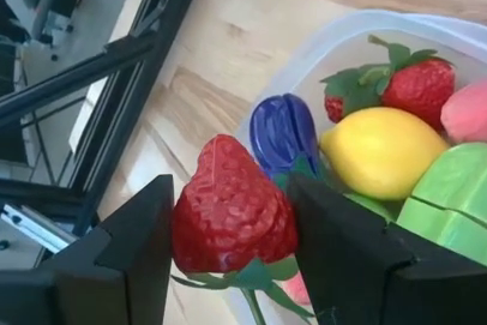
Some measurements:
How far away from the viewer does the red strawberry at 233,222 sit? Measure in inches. Approx. 3.6 inches.
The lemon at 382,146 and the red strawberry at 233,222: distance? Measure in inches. Approx. 4.2 inches.
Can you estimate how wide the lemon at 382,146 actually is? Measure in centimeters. Approx. 4.2 centimeters.
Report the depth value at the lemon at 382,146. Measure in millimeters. Approx. 169 millimeters.
